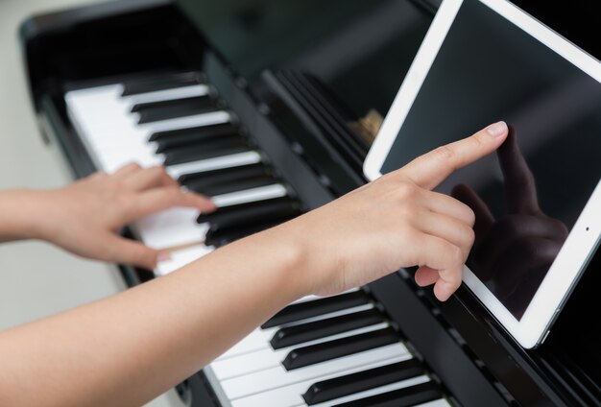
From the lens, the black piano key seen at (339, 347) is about 94.9 centimeters away.
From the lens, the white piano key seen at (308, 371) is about 94.0 centimeters away.
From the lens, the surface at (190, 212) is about 111.5 centimeters away.
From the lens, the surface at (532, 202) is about 85.5 centimeters away.
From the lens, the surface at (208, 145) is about 117.8 centimeters away.
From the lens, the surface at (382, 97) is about 102.2 centimeters away.
